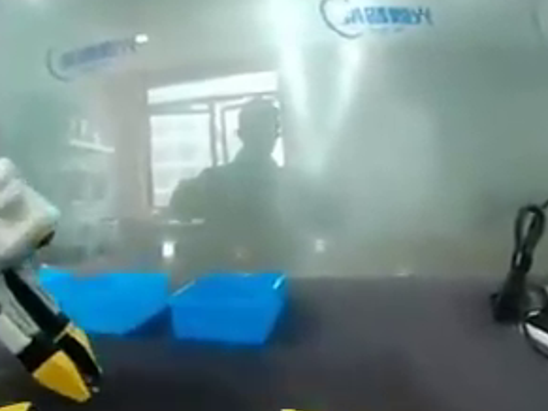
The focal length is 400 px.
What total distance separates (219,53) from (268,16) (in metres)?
0.13

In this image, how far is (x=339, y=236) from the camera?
0.77 metres

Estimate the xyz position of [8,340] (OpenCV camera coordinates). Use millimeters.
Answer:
(-185, 98, 227)

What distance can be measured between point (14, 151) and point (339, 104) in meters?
0.77

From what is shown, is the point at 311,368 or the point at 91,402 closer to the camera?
the point at 91,402

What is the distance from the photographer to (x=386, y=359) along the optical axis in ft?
1.21

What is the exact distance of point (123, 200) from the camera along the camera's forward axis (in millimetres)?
807

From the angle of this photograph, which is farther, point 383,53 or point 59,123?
point 59,123

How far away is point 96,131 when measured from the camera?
2.643 feet

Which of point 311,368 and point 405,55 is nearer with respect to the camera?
point 311,368

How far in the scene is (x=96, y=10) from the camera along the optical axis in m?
0.79

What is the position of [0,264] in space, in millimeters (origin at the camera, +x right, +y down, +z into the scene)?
(-197, 43, 240)

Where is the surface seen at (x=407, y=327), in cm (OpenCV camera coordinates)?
(17.1, 14.3, 45.9)

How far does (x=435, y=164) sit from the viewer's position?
753 millimetres

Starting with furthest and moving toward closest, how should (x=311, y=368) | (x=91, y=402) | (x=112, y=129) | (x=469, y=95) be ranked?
(x=112, y=129), (x=469, y=95), (x=311, y=368), (x=91, y=402)

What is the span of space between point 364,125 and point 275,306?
44.5 cm

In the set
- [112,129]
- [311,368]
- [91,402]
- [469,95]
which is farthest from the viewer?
[112,129]

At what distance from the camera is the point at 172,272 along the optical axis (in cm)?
80.4

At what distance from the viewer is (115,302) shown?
1.447 ft

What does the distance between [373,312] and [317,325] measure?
98 mm

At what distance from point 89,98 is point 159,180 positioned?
25.5cm

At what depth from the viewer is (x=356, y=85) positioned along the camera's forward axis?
760 mm

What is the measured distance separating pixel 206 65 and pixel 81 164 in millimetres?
354
